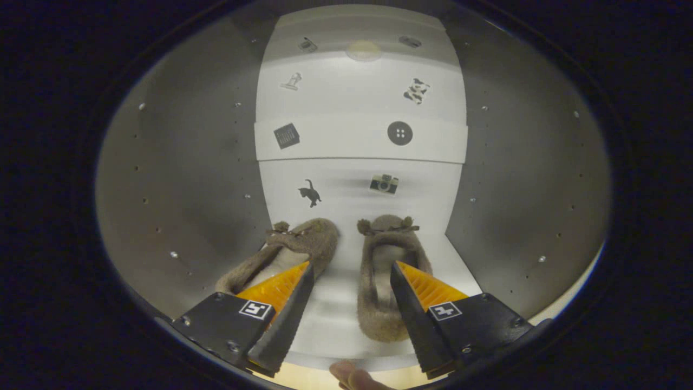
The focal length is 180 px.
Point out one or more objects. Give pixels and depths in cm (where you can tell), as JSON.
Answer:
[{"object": "round light", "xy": [364, 50]}, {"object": "back wall", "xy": [357, 195], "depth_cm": 28.6}, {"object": "white shelf", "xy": [360, 141], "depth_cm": 24.7}, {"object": "open shoe cabinet", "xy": [189, 179]}, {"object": "person", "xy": [352, 376]}]

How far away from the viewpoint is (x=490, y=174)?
18.5cm

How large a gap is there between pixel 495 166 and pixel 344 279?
27.6 cm

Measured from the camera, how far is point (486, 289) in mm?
163

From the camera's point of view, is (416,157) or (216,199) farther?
(416,157)

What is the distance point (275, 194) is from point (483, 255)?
0.353m

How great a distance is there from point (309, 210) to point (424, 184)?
0.661ft

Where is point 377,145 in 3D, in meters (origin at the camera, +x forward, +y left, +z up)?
(0.249, -0.038, 0.096)

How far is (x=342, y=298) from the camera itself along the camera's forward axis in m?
0.197

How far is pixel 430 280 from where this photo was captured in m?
0.109

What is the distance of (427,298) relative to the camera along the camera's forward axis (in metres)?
0.087

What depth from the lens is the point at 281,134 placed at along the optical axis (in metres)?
0.243

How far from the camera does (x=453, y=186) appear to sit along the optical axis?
0.897 feet

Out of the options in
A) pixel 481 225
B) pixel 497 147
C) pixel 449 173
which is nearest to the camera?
pixel 497 147

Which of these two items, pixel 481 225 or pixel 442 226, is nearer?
pixel 481 225

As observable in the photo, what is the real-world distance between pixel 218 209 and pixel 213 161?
7.0 centimetres

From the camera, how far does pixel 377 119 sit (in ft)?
0.762

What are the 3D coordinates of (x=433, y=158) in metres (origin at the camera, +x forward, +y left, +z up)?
(0.253, -0.129, 0.079)
